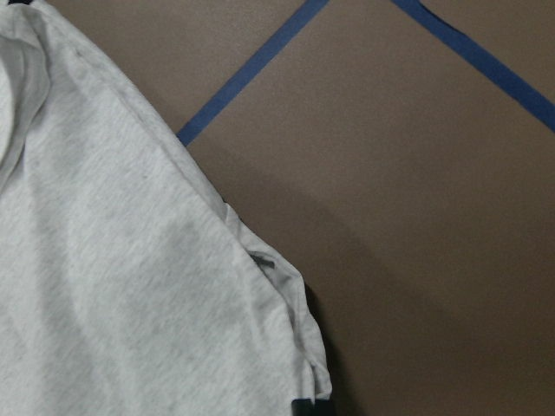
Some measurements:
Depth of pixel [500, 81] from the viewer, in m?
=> roughly 0.209m
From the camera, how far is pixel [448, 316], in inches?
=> roughly 8.2in
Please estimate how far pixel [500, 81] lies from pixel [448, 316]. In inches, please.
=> roughly 4.9in
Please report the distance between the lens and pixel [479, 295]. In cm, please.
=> roughly 20.5cm
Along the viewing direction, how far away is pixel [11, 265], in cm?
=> roughly 23.4cm
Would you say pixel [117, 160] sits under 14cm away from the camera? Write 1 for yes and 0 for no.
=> 0
